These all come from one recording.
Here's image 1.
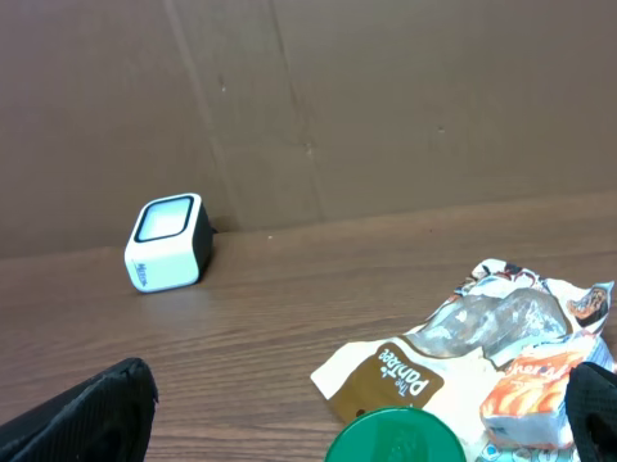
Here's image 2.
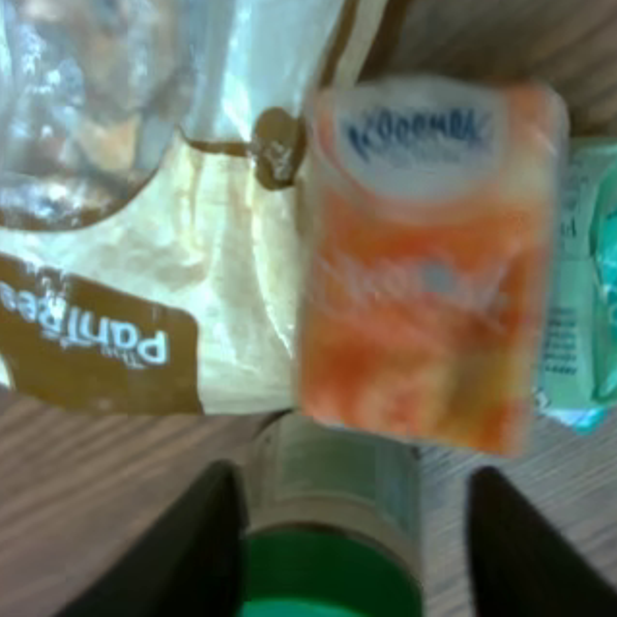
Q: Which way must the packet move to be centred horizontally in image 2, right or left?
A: left
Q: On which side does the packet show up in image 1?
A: right
